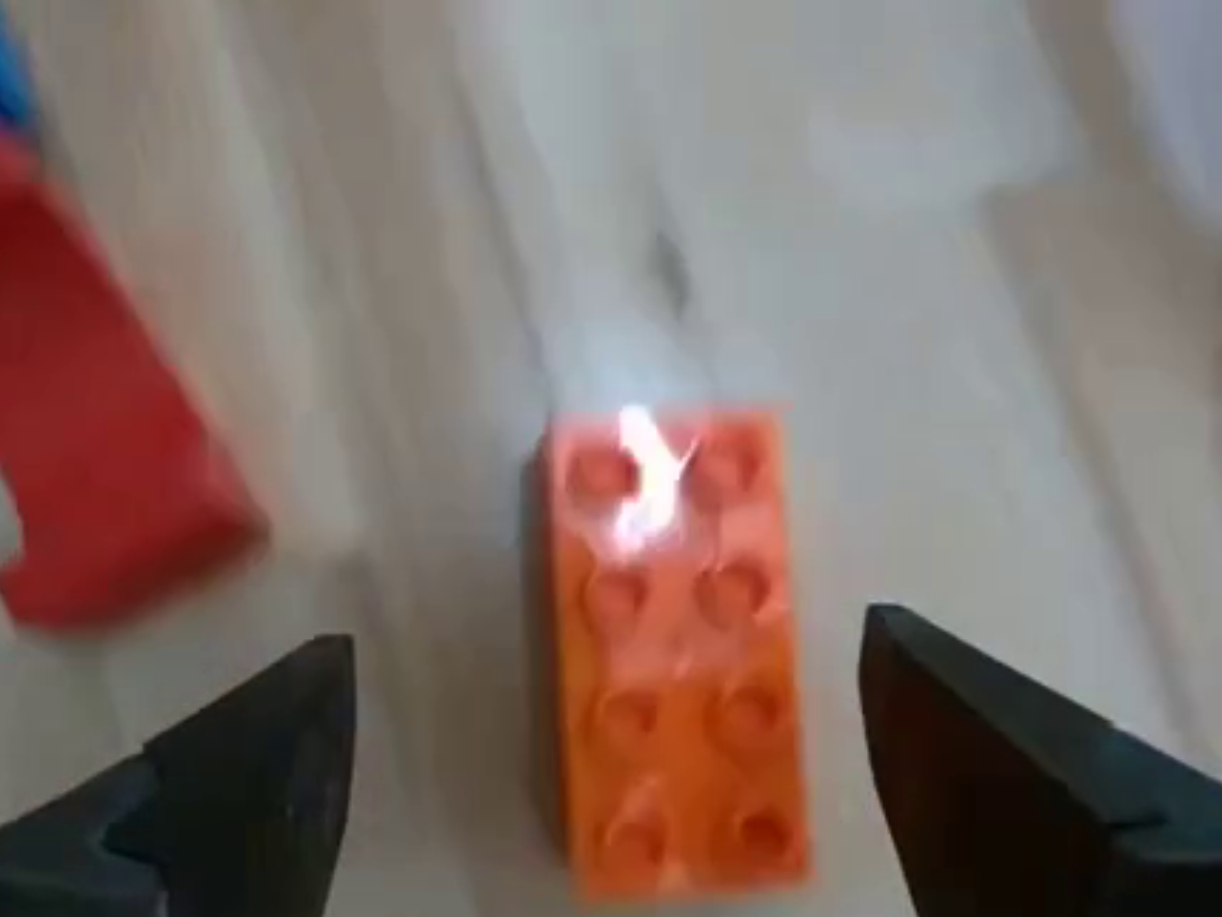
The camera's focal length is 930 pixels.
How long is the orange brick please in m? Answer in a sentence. Measured along its longest side, the orange brick is about 0.060 m.
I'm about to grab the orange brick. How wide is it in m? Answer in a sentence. From the image, the width of the orange brick is estimated at 0.031 m.
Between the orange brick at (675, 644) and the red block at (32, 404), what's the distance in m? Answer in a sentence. As the crow flies, the orange brick to the red block is 0.093 m.
